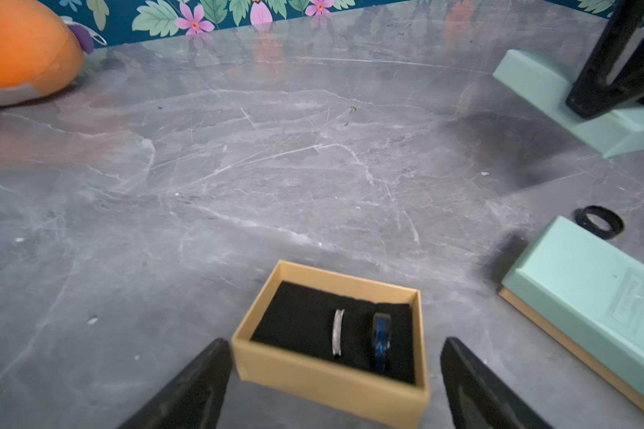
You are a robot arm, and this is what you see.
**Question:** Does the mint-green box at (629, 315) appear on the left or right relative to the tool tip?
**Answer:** Right!

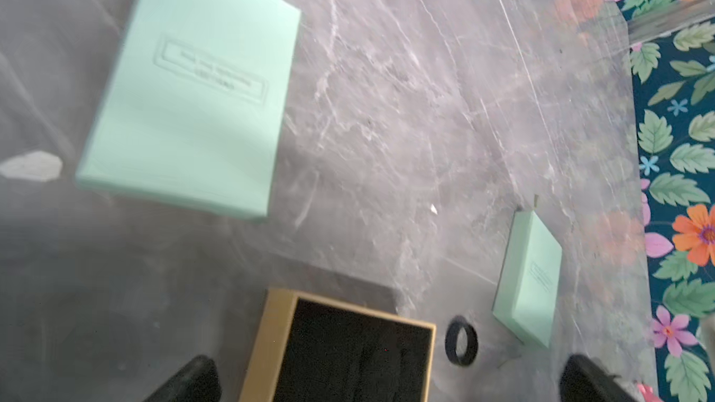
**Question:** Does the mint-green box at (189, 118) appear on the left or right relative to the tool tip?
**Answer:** Left!

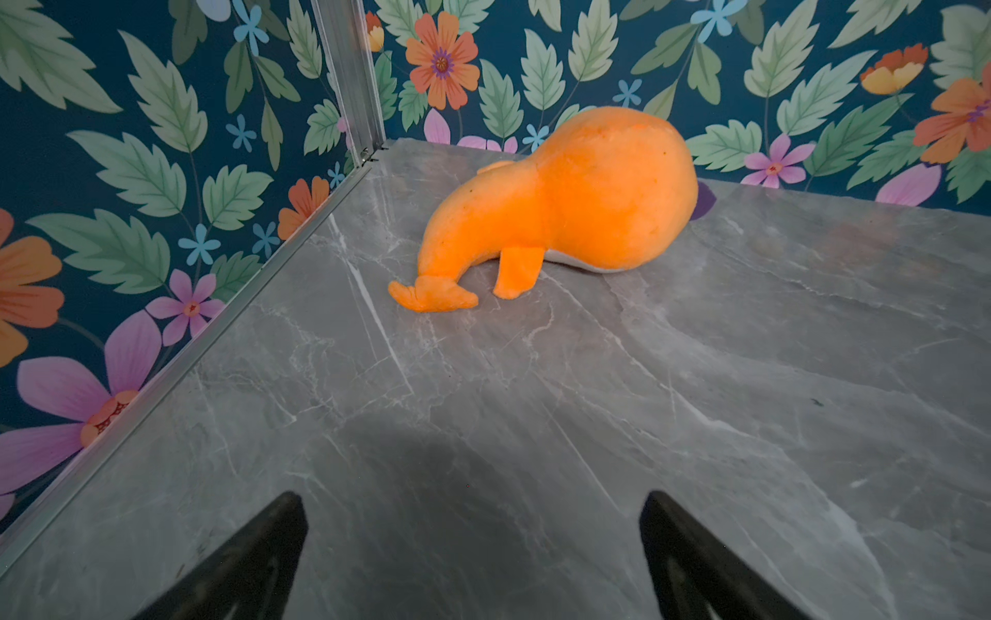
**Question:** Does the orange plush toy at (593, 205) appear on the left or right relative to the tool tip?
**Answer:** Right!

